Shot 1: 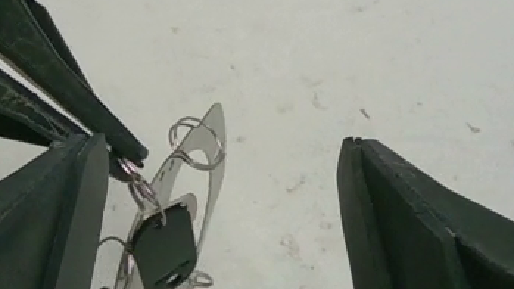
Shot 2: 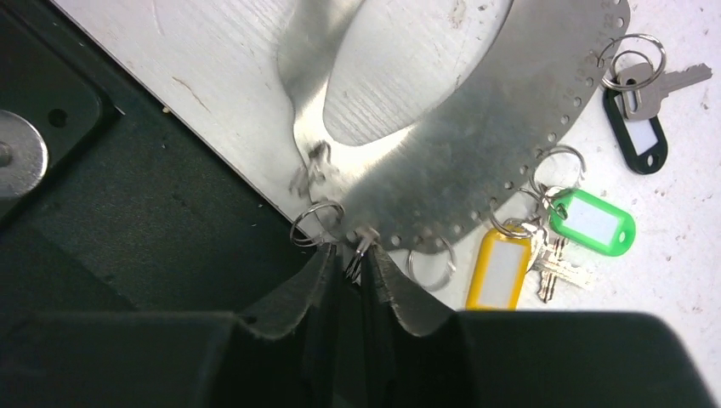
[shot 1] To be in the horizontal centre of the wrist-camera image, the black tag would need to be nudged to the right.
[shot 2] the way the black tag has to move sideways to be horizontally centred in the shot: left.
